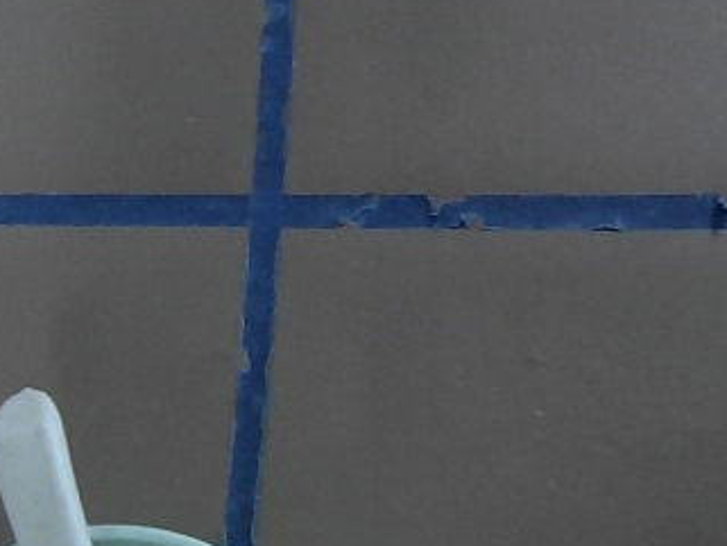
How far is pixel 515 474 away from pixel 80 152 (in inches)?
6.49

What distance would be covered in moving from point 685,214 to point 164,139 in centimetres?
15.4

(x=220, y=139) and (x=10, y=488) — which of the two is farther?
(x=220, y=139)

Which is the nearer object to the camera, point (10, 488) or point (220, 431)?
point (10, 488)

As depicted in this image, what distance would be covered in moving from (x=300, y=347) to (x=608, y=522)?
0.321 feet

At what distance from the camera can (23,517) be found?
0.799 feet

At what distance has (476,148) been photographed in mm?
299

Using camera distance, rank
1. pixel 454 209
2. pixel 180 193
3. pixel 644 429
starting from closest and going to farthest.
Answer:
pixel 644 429, pixel 454 209, pixel 180 193

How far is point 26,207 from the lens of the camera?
329mm

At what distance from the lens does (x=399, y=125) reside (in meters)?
0.31

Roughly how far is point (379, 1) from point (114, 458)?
15.5 cm

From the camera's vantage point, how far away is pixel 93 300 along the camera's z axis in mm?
317

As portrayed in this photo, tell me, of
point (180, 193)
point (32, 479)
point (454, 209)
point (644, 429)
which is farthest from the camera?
point (180, 193)

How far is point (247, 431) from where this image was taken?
296 millimetres

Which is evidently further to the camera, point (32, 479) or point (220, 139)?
point (220, 139)

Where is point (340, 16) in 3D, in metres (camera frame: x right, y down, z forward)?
(-0.007, -0.075, 0.319)

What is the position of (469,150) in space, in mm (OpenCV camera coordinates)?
(30, -34, 299)

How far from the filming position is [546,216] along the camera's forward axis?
29.0 cm

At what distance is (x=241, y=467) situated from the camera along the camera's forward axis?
0.966 feet

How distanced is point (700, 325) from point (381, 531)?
10.2 cm

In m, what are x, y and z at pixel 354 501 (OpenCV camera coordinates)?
(-0.003, 0.063, 0.285)

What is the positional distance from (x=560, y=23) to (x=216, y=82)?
103 mm

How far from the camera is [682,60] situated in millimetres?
291
